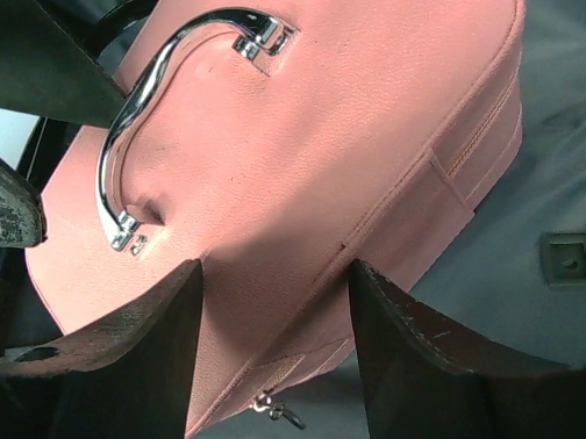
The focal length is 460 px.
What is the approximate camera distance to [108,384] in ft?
0.222

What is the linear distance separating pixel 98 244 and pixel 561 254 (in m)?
0.213

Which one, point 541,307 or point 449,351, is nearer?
point 449,351

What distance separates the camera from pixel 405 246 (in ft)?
0.567

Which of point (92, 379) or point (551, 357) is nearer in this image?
point (92, 379)

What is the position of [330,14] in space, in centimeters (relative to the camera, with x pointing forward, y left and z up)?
(13.9, -1.2, 6.3)

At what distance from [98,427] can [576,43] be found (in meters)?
0.308

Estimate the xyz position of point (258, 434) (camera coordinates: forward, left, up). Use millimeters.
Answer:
(251, 19, -120)

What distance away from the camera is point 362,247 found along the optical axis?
137mm

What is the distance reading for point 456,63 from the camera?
0.123 m

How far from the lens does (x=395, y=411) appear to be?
0.093 metres

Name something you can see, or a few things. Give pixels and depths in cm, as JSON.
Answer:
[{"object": "handle", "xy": [141, 100], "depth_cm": 16.5}]

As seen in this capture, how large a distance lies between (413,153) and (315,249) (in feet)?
0.127

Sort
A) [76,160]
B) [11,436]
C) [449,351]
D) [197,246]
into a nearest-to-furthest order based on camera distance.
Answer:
1. [11,436]
2. [449,351]
3. [197,246]
4. [76,160]

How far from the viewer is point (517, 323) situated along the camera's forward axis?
225mm

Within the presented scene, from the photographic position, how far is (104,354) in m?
0.075

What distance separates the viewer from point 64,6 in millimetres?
341

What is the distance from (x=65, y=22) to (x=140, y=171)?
250mm
